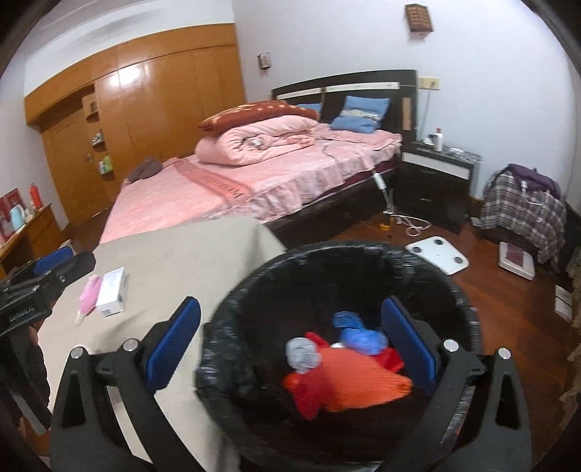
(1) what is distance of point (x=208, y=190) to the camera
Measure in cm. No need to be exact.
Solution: 93 cm
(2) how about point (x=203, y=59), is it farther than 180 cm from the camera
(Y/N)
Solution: Y
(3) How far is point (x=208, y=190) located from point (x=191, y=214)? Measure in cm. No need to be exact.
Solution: 19 cm
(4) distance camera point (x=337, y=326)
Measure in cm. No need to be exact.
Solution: 37 cm
